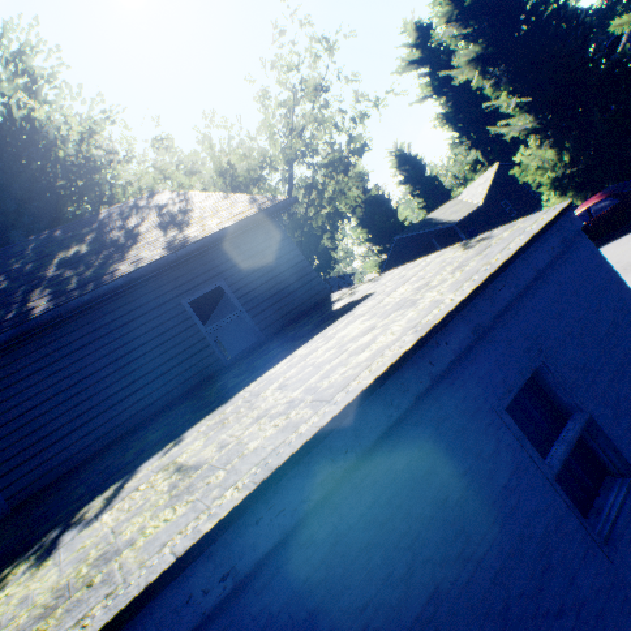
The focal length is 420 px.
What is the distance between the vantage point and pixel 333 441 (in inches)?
118

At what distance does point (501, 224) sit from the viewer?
37.7 m

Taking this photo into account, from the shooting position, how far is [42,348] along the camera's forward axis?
265 inches

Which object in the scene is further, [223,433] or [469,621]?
[223,433]

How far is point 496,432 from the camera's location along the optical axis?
12.3ft

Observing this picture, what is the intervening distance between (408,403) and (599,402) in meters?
2.40

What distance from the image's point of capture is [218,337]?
1555 cm

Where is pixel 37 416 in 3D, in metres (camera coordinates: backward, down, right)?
(-6.39, 1.62, -4.47)

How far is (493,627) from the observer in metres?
3.11

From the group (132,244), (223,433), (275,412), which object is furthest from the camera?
(132,244)

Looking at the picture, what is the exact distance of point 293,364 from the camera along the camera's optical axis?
5087 mm

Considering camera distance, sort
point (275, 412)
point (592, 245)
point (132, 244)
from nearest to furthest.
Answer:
point (275, 412), point (592, 245), point (132, 244)

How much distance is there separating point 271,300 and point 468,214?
30688 millimetres

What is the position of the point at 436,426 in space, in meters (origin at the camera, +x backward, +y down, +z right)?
(-3.50, 0.90, 0.97)

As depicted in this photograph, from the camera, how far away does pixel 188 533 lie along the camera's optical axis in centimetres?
244

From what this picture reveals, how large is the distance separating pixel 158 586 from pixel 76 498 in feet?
10.2

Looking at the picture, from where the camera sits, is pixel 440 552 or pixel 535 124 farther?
pixel 535 124

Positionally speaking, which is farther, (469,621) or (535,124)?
(535,124)

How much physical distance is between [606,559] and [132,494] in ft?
13.5

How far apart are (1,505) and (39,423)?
1.21 m

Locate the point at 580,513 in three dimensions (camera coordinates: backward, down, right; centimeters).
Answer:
(-420, 186, 248)

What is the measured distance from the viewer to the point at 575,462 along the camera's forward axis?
4.45 metres

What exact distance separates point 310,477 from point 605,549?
2.82 m
